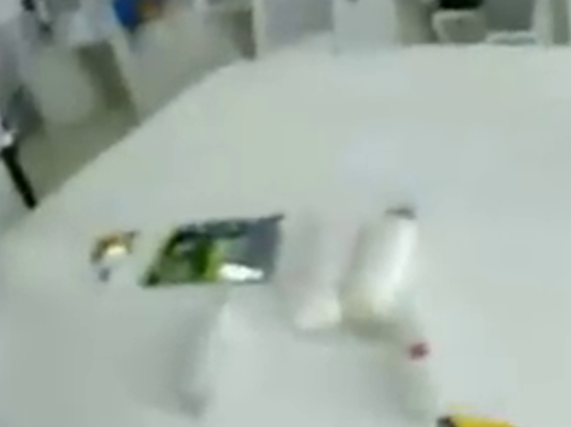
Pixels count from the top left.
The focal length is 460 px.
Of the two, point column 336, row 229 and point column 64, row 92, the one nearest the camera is point column 336, row 229.
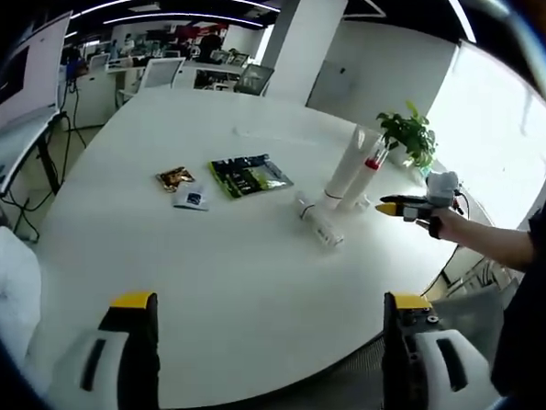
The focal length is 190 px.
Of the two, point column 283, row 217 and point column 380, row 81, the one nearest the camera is point column 283, row 217.
